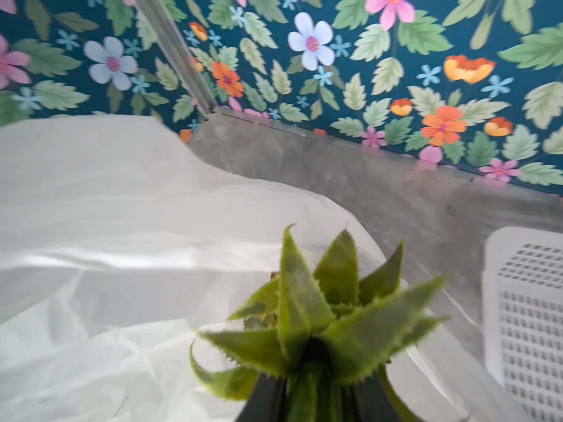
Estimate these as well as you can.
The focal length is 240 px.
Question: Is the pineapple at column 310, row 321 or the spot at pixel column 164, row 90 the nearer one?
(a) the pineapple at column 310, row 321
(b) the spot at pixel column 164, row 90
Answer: (a) the pineapple at column 310, row 321

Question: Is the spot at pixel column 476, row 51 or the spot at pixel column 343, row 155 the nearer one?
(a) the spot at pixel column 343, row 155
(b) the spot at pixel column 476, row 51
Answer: (b) the spot at pixel column 476, row 51

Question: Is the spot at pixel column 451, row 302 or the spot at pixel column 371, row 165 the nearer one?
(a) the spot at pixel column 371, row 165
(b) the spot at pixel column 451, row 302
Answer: (b) the spot at pixel column 451, row 302

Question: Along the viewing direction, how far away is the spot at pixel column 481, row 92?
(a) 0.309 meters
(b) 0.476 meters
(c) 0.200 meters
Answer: (a) 0.309 meters

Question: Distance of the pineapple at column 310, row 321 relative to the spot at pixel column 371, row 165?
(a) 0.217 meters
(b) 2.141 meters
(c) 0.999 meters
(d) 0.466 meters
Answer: (d) 0.466 meters

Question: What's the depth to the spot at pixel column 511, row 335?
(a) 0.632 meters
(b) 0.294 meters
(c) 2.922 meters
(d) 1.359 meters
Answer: (b) 0.294 meters

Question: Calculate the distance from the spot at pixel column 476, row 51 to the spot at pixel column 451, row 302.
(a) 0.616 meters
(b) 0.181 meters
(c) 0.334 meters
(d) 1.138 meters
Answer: (c) 0.334 meters

